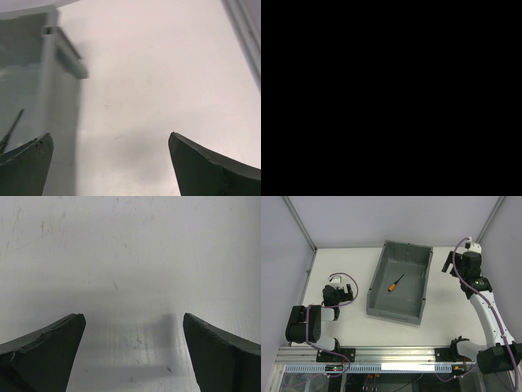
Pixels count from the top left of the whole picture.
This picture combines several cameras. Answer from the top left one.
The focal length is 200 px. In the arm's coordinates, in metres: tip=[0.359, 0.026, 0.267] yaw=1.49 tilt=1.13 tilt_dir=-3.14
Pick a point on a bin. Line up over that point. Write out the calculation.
Bin: at (55, 88)
Spot straight below the gripper: (136, 153)
Error right in the picture ≈ -0.107 m
Error up in the picture ≈ 0.090 m
Picture right, in the arm's axes = (cos(yaw), sin(yaw)) = (cos(1.49), sin(1.49)) = (0.081, 0.997)
Picture up, in the arm's axes = (-sin(yaw), cos(yaw)) = (-0.997, 0.081)
Move = error right × picture right + error up × picture up = -0.107 × (0.081, 0.997) + 0.090 × (-0.997, 0.081) = (-0.098, -0.099) m
Target = tip + move = (0.359, 0.026) + (-0.098, -0.099) = (0.261, -0.073) m
Distance to move = √((-0.098)² + (-0.099)²) = 0.139 m
Lined up to begin with (within 0.02 m)? 0.139 ≥ 0.02, so no
